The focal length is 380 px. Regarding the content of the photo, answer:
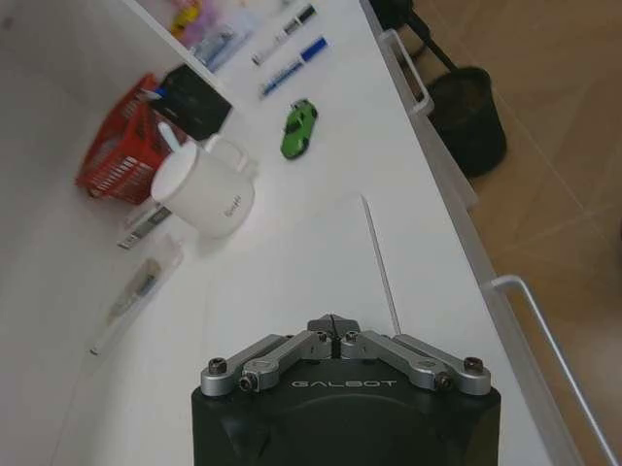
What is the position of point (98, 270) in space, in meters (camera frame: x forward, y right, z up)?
(0.678, -0.380, -0.057)

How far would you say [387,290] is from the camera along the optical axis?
0.977 ft

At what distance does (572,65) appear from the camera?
46.22 inches

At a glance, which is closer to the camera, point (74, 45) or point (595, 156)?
point (74, 45)

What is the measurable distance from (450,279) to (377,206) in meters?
0.108

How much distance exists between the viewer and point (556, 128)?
1.099m

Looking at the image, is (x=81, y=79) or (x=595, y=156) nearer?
(x=81, y=79)

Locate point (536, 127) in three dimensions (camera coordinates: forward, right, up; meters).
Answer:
(1.139, 0.672, 0.333)

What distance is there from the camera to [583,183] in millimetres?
973

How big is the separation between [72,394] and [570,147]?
126.5 centimetres

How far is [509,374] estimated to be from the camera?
0.218 meters

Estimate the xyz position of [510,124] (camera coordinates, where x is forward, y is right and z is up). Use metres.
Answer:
(1.190, 0.620, 0.356)

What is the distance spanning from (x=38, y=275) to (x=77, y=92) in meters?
0.504

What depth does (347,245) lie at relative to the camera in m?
0.349

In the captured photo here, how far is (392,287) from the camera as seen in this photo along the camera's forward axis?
0.974 feet

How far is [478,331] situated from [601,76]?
1249 millimetres

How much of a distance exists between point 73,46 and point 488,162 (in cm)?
109.6

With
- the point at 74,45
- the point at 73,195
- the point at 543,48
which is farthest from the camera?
the point at 543,48

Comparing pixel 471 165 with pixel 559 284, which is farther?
pixel 471 165

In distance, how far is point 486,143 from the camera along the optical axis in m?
1.075

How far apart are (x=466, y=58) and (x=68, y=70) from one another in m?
1.338

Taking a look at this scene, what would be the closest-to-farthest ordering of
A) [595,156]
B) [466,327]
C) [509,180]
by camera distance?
[466,327]
[595,156]
[509,180]

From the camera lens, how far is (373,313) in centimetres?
29.2
